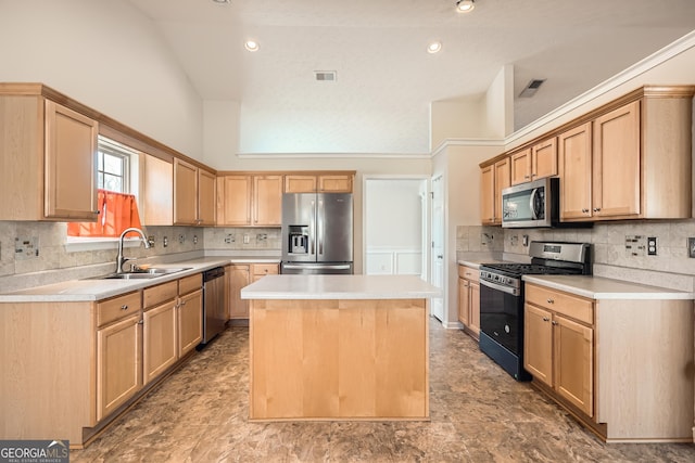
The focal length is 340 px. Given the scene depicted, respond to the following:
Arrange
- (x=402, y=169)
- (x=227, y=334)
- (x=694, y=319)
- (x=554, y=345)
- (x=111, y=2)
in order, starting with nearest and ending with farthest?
(x=694, y=319), (x=554, y=345), (x=111, y=2), (x=227, y=334), (x=402, y=169)

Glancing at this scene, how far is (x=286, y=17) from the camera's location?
3.64m

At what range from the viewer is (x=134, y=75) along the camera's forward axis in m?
3.44

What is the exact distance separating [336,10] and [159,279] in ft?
10.2

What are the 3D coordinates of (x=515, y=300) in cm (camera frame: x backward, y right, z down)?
(-293, 144, 59)

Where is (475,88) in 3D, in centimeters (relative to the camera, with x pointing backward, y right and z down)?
(-480, 179, -201)

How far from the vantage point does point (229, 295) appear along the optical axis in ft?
14.8

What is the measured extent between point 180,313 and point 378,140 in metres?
4.06

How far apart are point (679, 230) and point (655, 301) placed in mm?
523

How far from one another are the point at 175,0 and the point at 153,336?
10.6ft

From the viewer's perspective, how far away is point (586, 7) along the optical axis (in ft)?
11.2

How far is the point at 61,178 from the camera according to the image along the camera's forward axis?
2082 mm

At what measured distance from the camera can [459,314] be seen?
4367mm

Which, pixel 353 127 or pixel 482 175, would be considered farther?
pixel 353 127

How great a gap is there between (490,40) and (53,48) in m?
4.19

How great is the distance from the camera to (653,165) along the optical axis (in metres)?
2.10

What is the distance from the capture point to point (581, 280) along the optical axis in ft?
8.40

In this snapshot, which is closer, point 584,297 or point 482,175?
point 584,297

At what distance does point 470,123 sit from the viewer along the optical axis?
511 centimetres

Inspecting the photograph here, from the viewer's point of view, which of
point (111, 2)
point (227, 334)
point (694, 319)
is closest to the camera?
point (694, 319)

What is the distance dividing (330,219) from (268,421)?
2.80 metres

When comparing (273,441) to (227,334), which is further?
(227,334)

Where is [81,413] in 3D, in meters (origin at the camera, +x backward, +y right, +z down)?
(-2.00, -1.55, 1.07)
